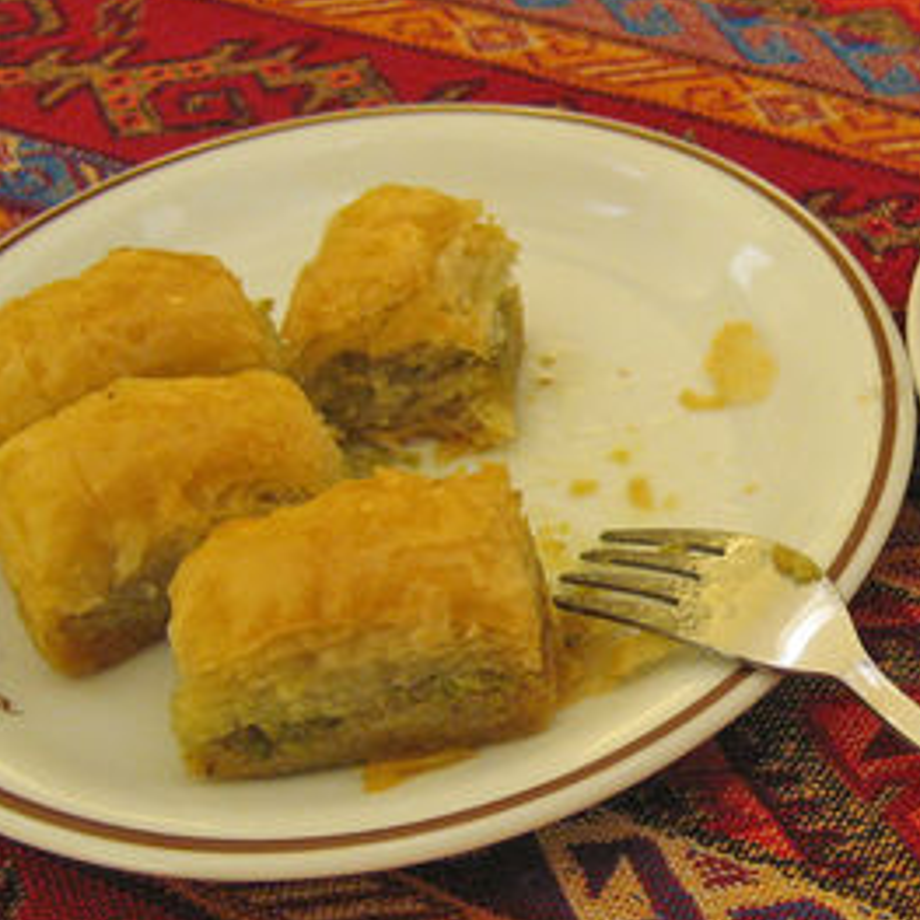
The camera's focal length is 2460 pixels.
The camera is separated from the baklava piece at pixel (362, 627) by 338 mm.
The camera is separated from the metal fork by 351 mm.
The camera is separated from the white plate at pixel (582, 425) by 408 mm.
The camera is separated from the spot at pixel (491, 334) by 401 mm.
